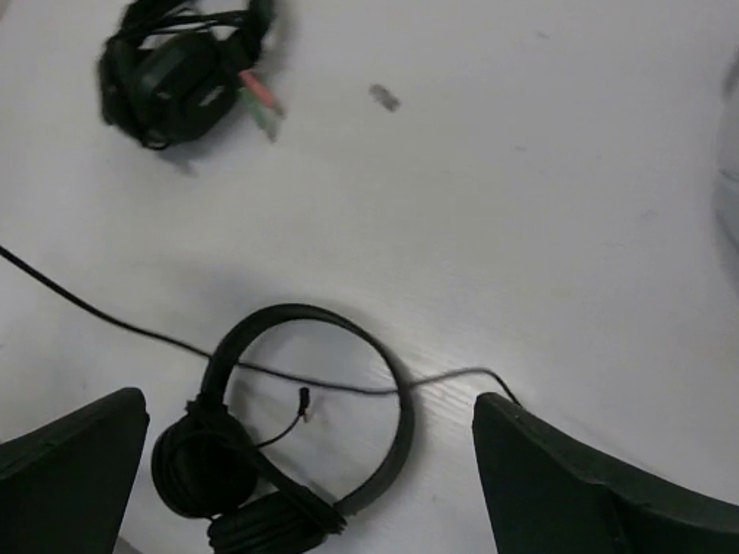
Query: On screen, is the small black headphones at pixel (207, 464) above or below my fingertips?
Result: below
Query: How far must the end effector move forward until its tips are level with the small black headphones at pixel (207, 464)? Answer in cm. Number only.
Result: 8.2
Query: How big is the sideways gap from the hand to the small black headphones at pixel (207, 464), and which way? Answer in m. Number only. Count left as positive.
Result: 0.069
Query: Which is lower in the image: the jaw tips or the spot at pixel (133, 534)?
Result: the spot at pixel (133, 534)
